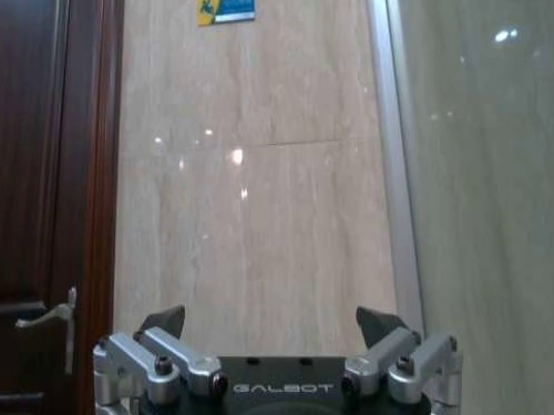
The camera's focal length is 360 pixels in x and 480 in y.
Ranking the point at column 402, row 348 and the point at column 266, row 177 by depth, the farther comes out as the point at column 266, row 177.
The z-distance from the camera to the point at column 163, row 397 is 121 millimetres.
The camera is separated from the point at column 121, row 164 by 684 millimetres.
